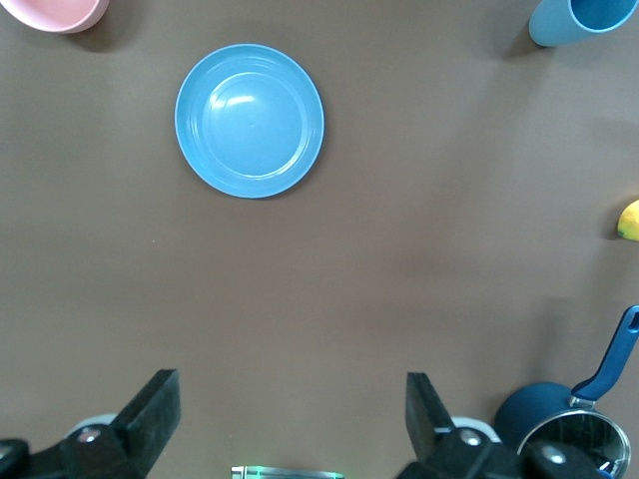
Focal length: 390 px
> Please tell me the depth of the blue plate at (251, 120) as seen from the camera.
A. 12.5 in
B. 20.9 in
B
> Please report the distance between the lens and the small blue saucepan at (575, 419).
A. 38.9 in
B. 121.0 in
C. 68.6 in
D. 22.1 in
D
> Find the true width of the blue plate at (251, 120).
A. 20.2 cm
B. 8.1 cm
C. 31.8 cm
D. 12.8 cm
A
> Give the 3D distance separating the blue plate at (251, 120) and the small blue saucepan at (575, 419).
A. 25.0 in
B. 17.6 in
A
